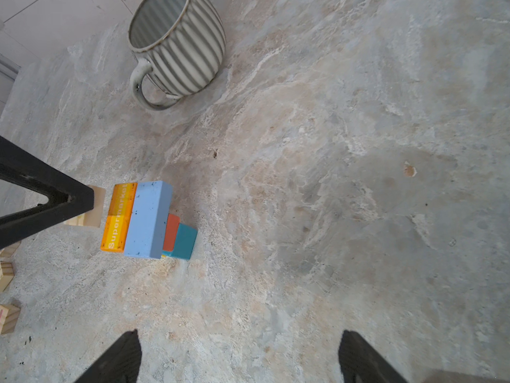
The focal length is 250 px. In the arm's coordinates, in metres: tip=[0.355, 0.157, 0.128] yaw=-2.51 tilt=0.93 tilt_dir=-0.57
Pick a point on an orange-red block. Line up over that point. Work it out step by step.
Orange-red block: at (171, 232)
Spot straight below the gripper: (299, 328)
Gap right in the picture ≈ -0.097 m
Gap up in the picture ≈ 0.072 m
Picture right, in the arm's axes = (cos(yaw), sin(yaw)) = (cos(-2.51), sin(-2.51)) = (-0.807, -0.590)
Picture up, in the arm's axes = (-sin(yaw), cos(yaw)) = (0.590, -0.807)
Move = gap right × picture right + gap up × picture up = -0.097 × (-0.807, -0.590) + 0.072 × (0.590, -0.807) = (0.121, -0.001) m
Goal = tip + move = (0.355, 0.157) + (0.121, -0.001) = (0.476, 0.156) m
Distance to move = √(0.121² + (-0.001)²) = 0.121 m
Lined up before moving (within 0.02 m)? 0.121 ≥ 0.02, so no
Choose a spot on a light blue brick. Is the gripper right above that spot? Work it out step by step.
Light blue brick: at (148, 220)
Spot straight below the gripper: (299, 328)
Gap right in the picture ≈ -0.101 m
Gap up in the picture ≈ 0.077 m
Picture right, in the arm's axes = (cos(yaw), sin(yaw)) = (cos(-2.51), sin(-2.51)) = (-0.807, -0.590)
Picture up, in the arm's axes = (-sin(yaw), cos(yaw)) = (0.590, -0.807)
Move = gap right × picture right + gap up × picture up = -0.101 × (-0.807, -0.590) + 0.077 × (0.590, -0.807) = (0.127, -0.003) m
Goal = tip + move = (0.355, 0.157) + (0.127, -0.003) = (0.482, 0.154) m
Distance to move = √(0.127² + (-0.003)²) = 0.127 m
Lined up (within 0.02 m)? 0.127 ≥ 0.02, so no
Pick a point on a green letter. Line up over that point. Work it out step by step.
Green letter: at (97, 205)
Spot straight below the gripper: (299, 328)
Gap right in the picture ≈ -0.131 m
Gap up in the picture ≈ 0.086 m
Picture right, in the arm's axes = (cos(yaw), sin(yaw)) = (cos(-2.51), sin(-2.51)) = (-0.807, -0.590)
Picture up, in the arm's axes = (-sin(yaw), cos(yaw)) = (0.590, -0.807)
Move = gap right × picture right + gap up × picture up = -0.131 × (-0.807, -0.590) + 0.086 × (0.590, -0.807) = (0.156, 0.008) m
Goal = tip + move = (0.355, 0.157) + (0.156, 0.008) = (0.511, 0.165) m
Distance to move = √(0.156² + 0.008²) = 0.156 m
Lined up before moving (within 0.02 m)? 0.156 ≥ 0.02, so no
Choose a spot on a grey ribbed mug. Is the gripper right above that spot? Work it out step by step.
Grey ribbed mug: at (178, 39)
Spot straight below the gripper: (299, 328)
Gap right in the picture ≈ -0.075 m
Gap up in the picture ≈ 0.240 m
Picture right, in the arm's axes = (cos(yaw), sin(yaw)) = (cos(-2.51), sin(-2.51)) = (-0.807, -0.590)
Picture up, in the arm's axes = (-sin(yaw), cos(yaw)) = (0.590, -0.807)
Move = gap right × picture right + gap up × picture up = -0.075 × (-0.807, -0.590) + 0.240 × (0.590, -0.807) = (0.202, -0.149) m
Goal = tip + move = (0.355, 0.157) + (0.202, -0.149) = (0.557, 0.008) m
Distance to move = √(0.202² + (-0.149)²) = 0.251 m
Lined up (within 0.02 m)? 0.251 ≥ 0.02, so no
